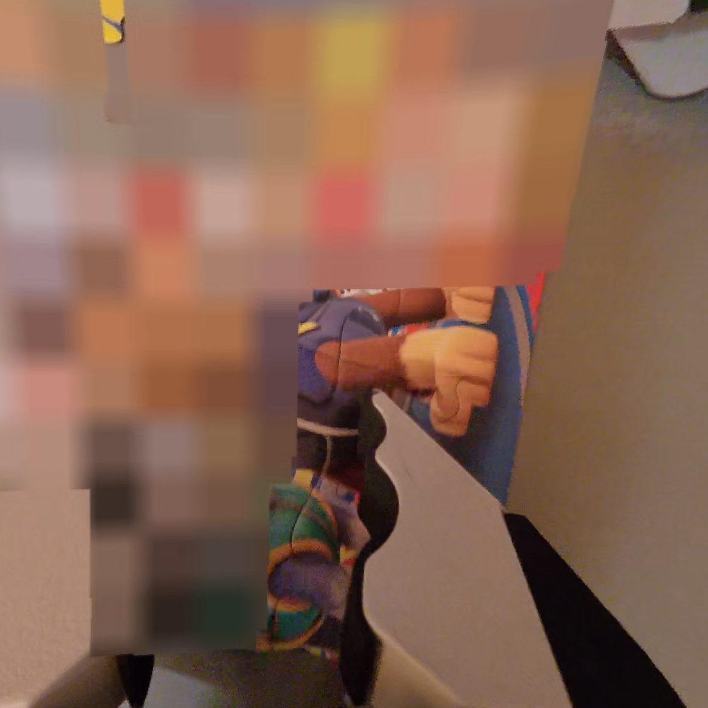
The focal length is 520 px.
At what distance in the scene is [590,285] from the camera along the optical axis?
19.2 cm

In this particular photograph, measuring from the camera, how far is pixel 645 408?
0.18m

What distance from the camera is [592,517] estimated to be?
16.5 centimetres

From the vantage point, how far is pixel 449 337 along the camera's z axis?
0.17 metres
